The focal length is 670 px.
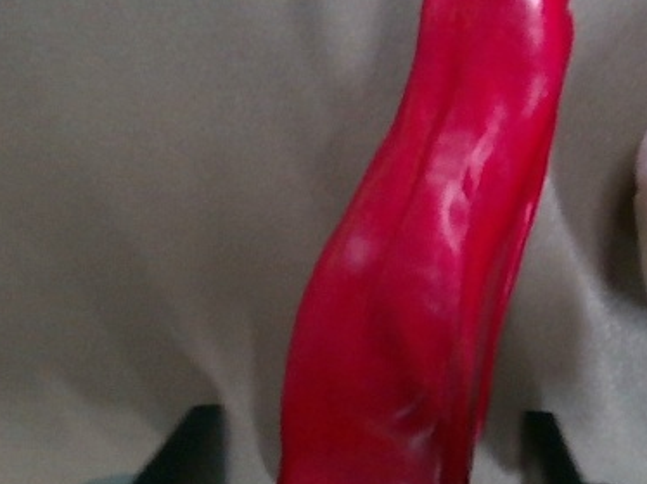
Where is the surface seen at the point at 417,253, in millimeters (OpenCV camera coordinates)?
(16, 2, 111)

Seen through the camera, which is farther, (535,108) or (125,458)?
(125,458)

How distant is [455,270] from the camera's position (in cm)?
11.1

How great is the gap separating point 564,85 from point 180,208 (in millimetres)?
82

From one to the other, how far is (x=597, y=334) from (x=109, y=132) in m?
0.110

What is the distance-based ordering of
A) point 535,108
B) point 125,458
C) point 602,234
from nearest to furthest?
point 535,108, point 602,234, point 125,458

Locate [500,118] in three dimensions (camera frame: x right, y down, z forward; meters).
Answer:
(0.029, -0.020, 0.107)

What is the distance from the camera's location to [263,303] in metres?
0.147

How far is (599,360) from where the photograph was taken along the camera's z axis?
141mm

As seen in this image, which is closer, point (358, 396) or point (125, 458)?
point (358, 396)

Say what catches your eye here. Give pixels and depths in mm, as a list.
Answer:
- red chili pepper (419,289): 112 mm

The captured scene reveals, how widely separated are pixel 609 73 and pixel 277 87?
0.218 feet

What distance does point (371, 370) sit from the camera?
0.118 m

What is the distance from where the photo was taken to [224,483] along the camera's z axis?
0.158 m

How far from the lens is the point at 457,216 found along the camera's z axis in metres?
0.110

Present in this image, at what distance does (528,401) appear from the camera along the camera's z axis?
14.6 cm

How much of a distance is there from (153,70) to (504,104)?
7.1 centimetres

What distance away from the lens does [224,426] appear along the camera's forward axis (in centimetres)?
15.5
